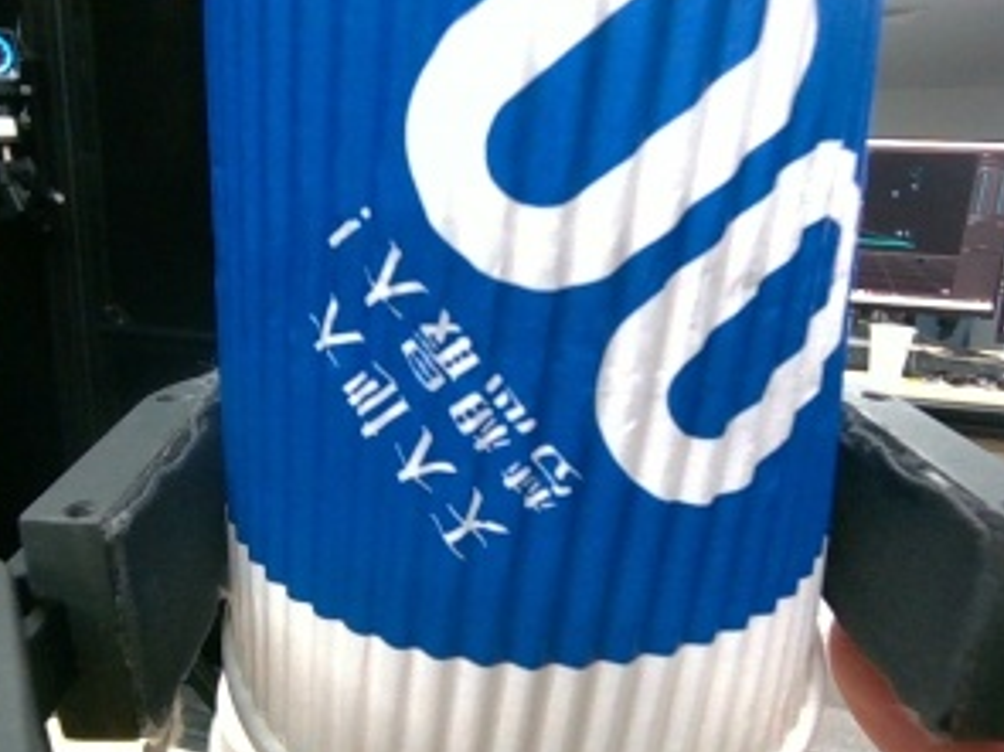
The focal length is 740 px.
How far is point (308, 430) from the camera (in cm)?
6.3
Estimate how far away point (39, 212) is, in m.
1.190
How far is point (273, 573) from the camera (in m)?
0.070
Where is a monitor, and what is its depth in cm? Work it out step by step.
Location: (941, 182)
Edge pixels: (929, 311), (948, 142)
Size in pixels = √((948 - 929)² + (311 - 142)²) = 170 px
Actual size ≈ 34.6 cm
Distance from the camera = focal length · actual size / size in pixels = 740 · 34.6 / 170 = 150.6 cm
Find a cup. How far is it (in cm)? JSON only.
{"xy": [536, 151], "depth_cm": 5.3}
